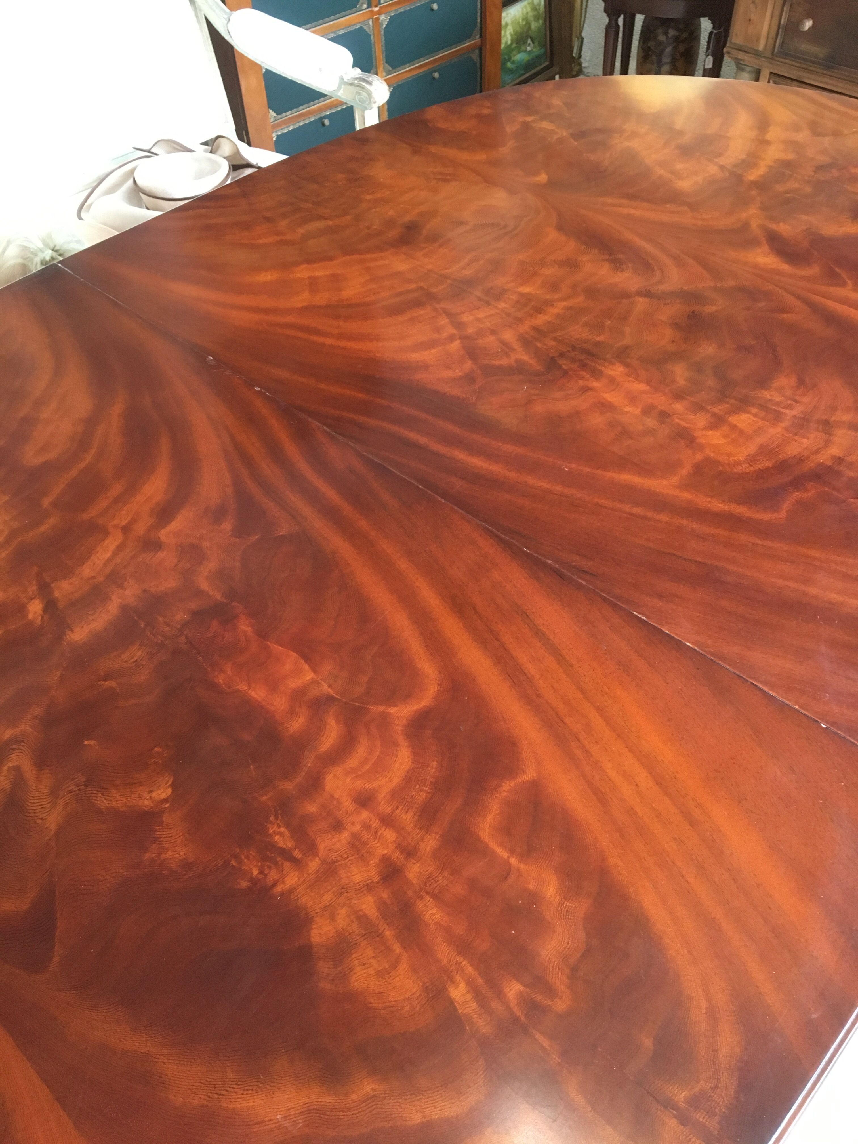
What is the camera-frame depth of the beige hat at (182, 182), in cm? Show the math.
Edge pixels: (87, 241), (283, 154)
Actual size parallel to the image plane ≈ 40.7 cm
Size in the image = sqrt((283 - 87)^2 + (241 - 154)^2) = 214 px
Focal length ≈ 960 px
Depth = focal length * actual size / size in the image = 960 * 40.7 / 214 = 182.6 cm
